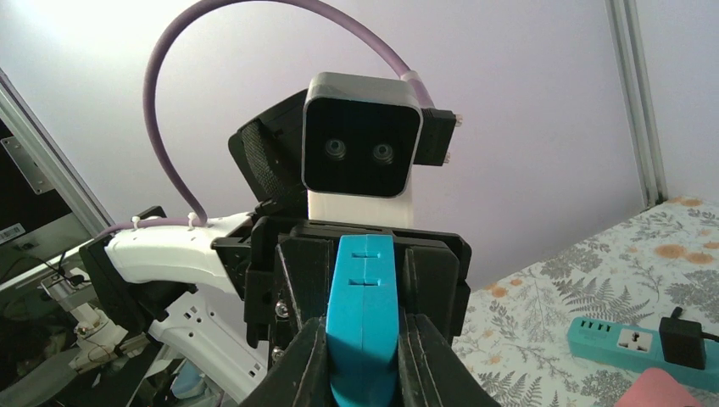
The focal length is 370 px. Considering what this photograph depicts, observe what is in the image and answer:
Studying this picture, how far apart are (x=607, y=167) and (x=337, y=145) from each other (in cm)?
81.2

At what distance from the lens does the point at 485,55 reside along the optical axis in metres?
0.654

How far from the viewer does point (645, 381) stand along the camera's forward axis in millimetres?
404

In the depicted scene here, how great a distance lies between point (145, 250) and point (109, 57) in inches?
15.80

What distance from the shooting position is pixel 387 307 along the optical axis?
84 millimetres

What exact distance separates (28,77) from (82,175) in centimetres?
16.5

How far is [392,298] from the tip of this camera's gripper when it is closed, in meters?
0.016

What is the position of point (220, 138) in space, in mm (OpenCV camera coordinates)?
(-248, -120, 638)

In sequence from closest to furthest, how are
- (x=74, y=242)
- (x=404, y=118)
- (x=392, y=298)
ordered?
(x=392, y=298)
(x=404, y=118)
(x=74, y=242)

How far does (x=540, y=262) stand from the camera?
72.5cm

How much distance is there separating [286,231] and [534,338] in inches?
21.57

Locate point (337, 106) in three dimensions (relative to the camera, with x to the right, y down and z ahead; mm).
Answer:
(-8, -35, 126)

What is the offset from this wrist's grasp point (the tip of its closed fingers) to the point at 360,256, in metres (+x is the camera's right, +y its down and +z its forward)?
(-0.002, -0.020, 0.009)

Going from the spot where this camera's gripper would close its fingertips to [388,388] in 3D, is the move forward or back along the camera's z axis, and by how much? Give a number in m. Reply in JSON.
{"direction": "back", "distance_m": 0.020}

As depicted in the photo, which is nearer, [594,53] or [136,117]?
[136,117]

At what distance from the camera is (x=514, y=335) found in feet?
1.957

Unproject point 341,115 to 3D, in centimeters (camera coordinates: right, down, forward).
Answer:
(-0.7, -3.2, 12.8)

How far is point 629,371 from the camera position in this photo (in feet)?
1.532

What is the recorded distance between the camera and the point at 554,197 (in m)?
0.758

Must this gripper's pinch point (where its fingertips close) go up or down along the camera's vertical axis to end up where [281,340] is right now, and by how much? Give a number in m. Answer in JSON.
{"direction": "down", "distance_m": 0.023}

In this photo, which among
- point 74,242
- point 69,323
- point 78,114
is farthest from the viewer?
point 69,323

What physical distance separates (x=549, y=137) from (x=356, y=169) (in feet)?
2.289

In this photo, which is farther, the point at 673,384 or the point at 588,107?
the point at 588,107

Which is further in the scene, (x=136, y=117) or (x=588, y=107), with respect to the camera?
(x=588, y=107)

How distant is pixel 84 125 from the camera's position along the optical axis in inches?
23.63

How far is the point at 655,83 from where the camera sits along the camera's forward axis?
667mm

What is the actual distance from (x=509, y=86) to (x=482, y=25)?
0.121 metres
